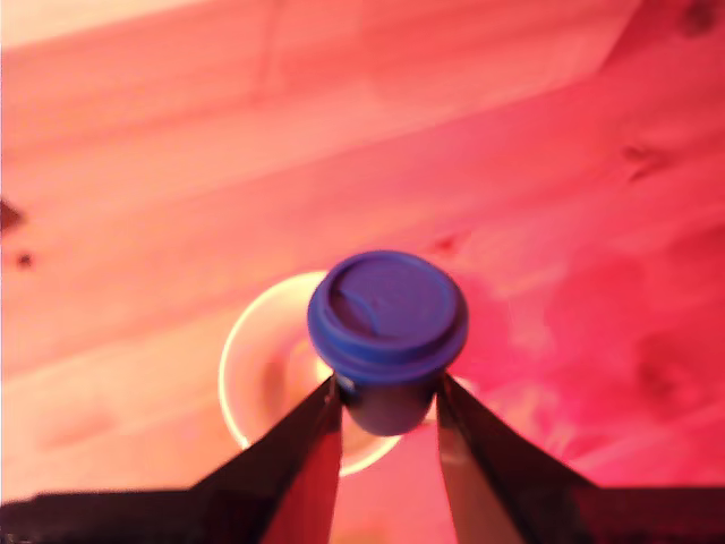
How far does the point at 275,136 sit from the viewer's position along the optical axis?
31.8 centimetres

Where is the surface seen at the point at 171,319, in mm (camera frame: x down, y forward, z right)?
(24, 287, -109)

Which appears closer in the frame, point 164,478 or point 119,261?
point 164,478

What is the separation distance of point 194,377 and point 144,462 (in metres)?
0.047

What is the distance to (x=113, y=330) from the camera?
284 millimetres

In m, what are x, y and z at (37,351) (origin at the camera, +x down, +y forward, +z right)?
(0.041, 0.280, -0.178)

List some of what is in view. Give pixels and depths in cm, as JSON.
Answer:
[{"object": "round flat lid", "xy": [386, 336], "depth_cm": 9.0}, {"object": "mug", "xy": [240, 375], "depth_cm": 21.4}]

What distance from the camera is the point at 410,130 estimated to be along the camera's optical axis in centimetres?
33.0

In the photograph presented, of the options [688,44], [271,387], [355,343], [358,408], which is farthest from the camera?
[688,44]

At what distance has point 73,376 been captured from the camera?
10.85 inches

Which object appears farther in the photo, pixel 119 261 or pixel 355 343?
pixel 119 261

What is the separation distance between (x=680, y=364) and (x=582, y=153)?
5.46 inches

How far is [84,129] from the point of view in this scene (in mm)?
306

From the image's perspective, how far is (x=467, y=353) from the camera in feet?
0.927

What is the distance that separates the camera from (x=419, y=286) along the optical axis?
0.323ft

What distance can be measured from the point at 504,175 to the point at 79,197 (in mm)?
260

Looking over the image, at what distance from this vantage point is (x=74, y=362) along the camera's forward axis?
0.912 ft

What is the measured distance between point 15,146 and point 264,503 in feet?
1.063
